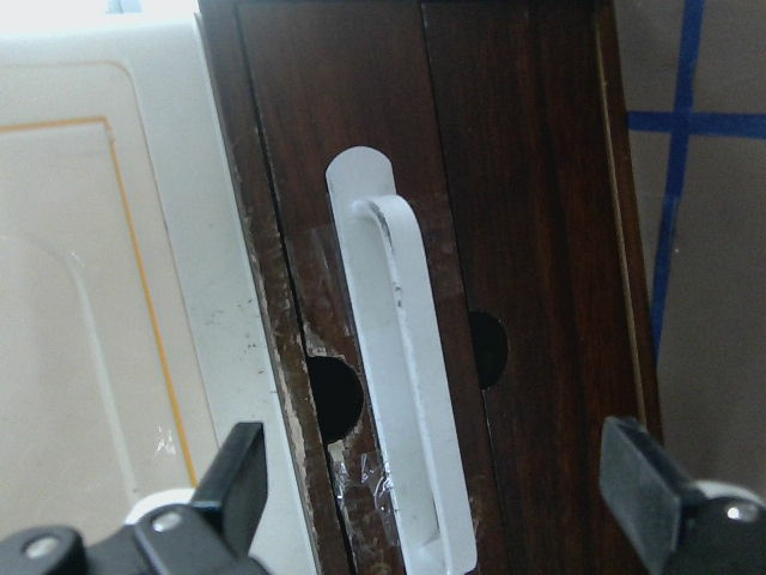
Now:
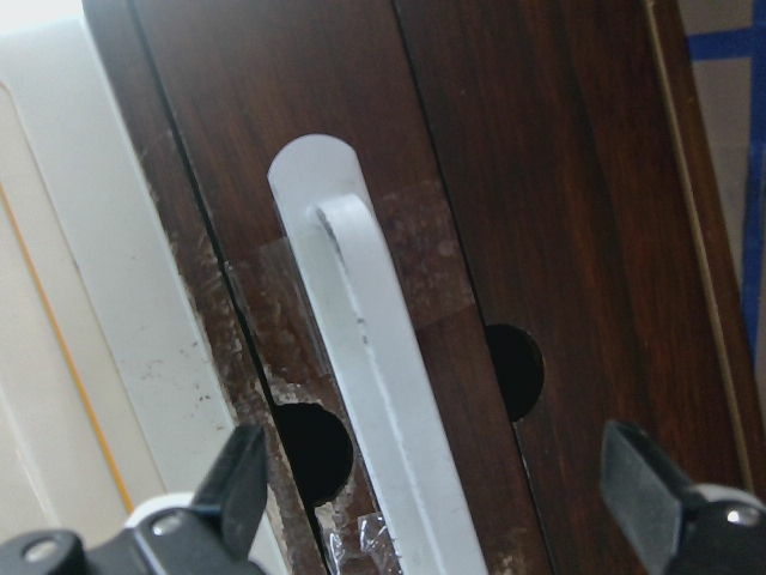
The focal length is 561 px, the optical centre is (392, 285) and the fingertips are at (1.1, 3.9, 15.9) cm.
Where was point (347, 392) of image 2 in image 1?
[366, 350]
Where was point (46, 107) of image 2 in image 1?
[158, 93]
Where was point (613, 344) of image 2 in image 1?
[558, 336]
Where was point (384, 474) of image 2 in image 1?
[387, 419]
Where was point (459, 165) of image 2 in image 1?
[461, 185]
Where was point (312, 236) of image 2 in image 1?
[355, 224]
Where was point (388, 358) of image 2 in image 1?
[415, 319]
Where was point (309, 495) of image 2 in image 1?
[326, 431]
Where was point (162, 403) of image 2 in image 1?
[218, 346]
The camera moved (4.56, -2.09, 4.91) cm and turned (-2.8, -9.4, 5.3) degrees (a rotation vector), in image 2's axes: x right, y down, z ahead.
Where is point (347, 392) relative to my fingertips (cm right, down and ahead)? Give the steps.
Match in image 1: (366, 350)
Lens distortion: small
Without the rotation = (366, 350) rotated by (2.8, 9.4, -5.3) degrees = (463, 321)
Parallax in x = 463 - 347 = 116 px
Pixels from centre = 463 - 392 = 71 px
Depth = (focal length × move right - pixels from centre × move ahead) / parallax = (561 × 4.56 - 71 × 4.91) / 116 = (2558.16 - 348.61) / 116 = 2209.55 / 116 = 19.0 cm
Right of the camera = (x - centre x) × depth / focal length = (347 - 392) × 19.0 / 561 = -1.5 cm
Down from the camera = (y - centre y) × depth / focal length = (392 - 285) × 19.0 / 561 = 3.6 cm
From the fingertips = (right, down, depth) - fingertips = (-1.5, 3.6, 19.0) - (1.1, 3.9, 15.9) = (-2.6, -0.3, 3.1) cm
Is that point where the fingertips would close? no
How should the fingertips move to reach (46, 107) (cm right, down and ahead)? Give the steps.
Match in image 1: (158, 93)
Lens distortion: small
Without the rotation = (158, 93) rotated by (2.8, 9.4, -5.3) degrees = (240, 91)
Parallax in x = 240 - 46 = 194 px
Pixels from centre = 240 - 392 = -152 px
Depth = (focal length × move right - pixels from centre × move ahead) / parallax = (561 × 4.56 - (-152) × 4.91) / 194 = (2558.16 - (-746.32)) / 194 = 3304.48 / 194 = 17.0 cm
Right of the camera = (x - centre x) × depth / focal length = (46 - 392) × 17.0 / 561 = -10.5 cm
Down from the camera = (y - centre y) × depth / focal length = (107 - 285) × 17.0 / 561 = -5.4 cm
From the fingertips = (right, down, depth) - fingertips = (-10.5, -5.4, 17.0) - (1.1, 3.9, 15.9) = (-11.6, -9.3, 1.1) cm
Is that point where the fingertips would close? no
